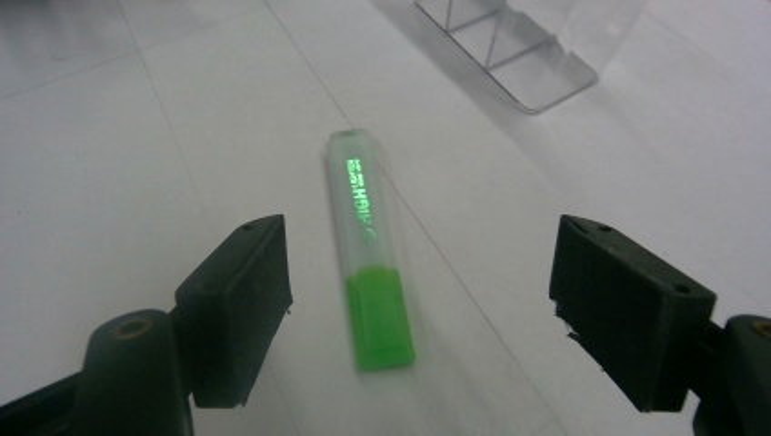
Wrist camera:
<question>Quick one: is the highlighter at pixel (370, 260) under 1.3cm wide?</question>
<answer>no</answer>
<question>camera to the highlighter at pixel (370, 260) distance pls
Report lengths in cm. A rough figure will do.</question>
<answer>18cm</answer>
